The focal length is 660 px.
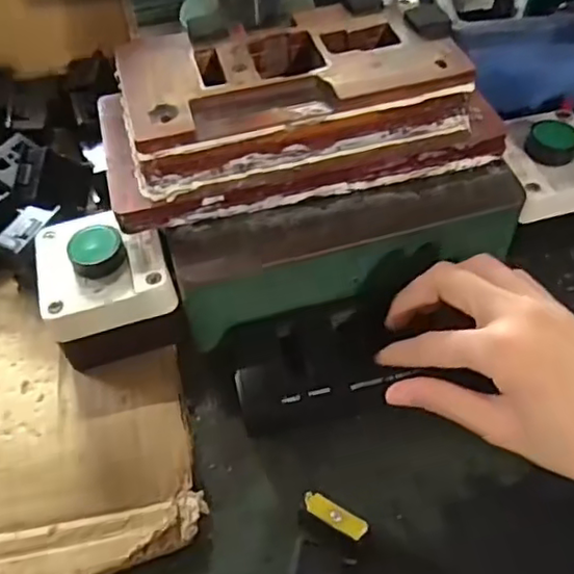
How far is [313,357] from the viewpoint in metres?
0.348

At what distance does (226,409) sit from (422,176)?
6.57 inches

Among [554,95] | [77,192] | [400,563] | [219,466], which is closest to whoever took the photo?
[400,563]

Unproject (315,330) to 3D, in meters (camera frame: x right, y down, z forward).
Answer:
(0.015, 0.023, 0.359)

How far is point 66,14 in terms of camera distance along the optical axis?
1.510ft

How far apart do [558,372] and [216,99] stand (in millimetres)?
207

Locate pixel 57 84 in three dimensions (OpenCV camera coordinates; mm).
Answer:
(-167, -147, 472)

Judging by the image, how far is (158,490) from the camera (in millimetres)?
327

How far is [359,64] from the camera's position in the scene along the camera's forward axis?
34.4 centimetres

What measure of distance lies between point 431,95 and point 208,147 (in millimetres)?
118

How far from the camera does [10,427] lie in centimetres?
34.6

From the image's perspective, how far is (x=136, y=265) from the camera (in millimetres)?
347

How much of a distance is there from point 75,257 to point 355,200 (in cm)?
15.2

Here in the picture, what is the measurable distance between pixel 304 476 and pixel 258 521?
0.031 meters

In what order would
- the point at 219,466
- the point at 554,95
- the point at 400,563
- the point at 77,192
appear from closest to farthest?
the point at 400,563, the point at 219,466, the point at 77,192, the point at 554,95

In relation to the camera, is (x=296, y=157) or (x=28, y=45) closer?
(x=296, y=157)

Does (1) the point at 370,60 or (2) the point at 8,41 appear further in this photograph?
(2) the point at 8,41

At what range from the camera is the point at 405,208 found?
0.350m

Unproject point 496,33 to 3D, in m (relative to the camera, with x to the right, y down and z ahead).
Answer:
(0.129, -0.156, 0.405)

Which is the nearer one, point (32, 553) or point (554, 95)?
point (32, 553)

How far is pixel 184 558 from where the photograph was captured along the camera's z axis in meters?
0.312

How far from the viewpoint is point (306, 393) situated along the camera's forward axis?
0.336m

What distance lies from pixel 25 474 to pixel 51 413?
0.035 meters
